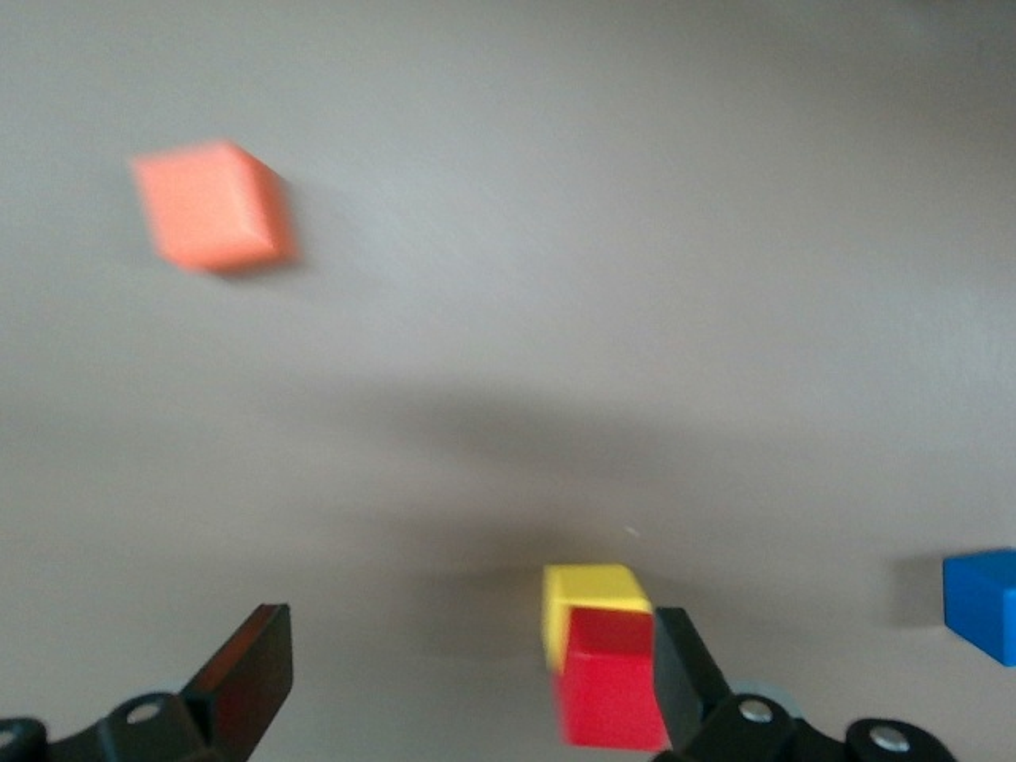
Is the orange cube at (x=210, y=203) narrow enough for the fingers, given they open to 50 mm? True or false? false
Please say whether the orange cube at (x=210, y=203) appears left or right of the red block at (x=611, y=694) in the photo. left
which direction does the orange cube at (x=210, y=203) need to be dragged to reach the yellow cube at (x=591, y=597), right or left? right
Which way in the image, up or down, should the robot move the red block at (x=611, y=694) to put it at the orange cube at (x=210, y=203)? up
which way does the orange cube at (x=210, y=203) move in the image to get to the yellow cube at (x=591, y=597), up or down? down
